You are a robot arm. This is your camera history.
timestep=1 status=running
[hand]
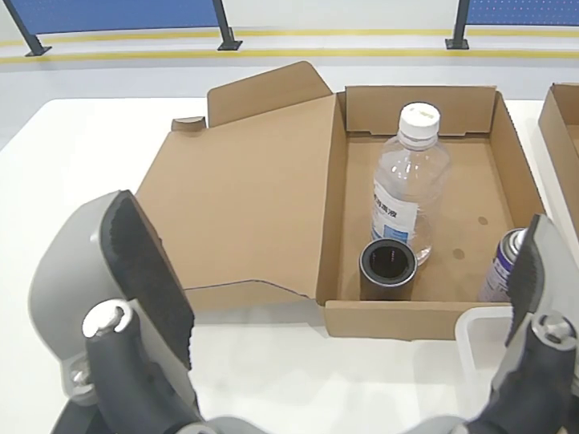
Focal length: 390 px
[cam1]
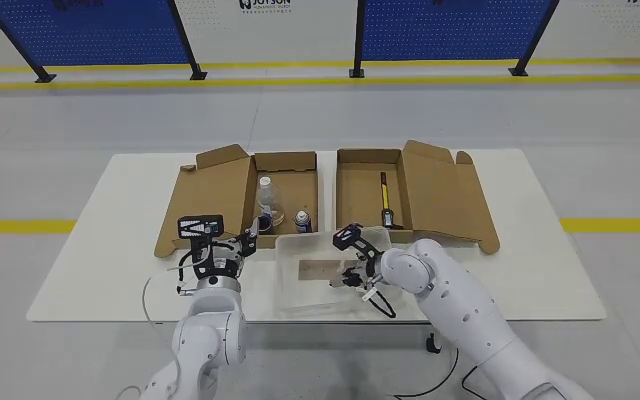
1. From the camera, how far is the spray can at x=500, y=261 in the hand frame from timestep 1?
In camera coordinates, the spray can at x=500, y=261 in the hand frame from timestep 1 has a depth of 31.6 centimetres.
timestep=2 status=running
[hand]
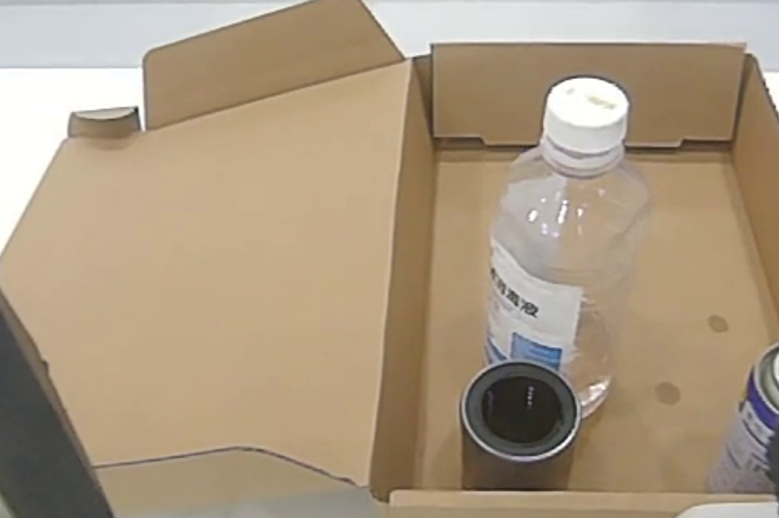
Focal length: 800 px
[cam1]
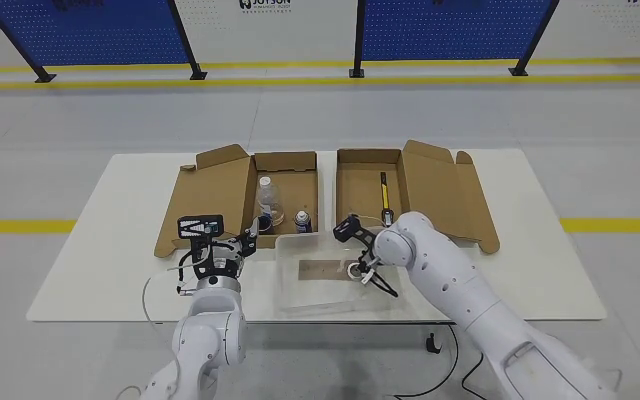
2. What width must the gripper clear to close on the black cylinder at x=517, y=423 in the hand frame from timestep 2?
The real width of the black cylinder at x=517, y=423 in the hand frame from timestep 2 is roughly 5.0 centimetres.
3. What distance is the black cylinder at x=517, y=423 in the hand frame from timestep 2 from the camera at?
The black cylinder at x=517, y=423 in the hand frame from timestep 2 appears at a camera distance of 35.1 centimetres.
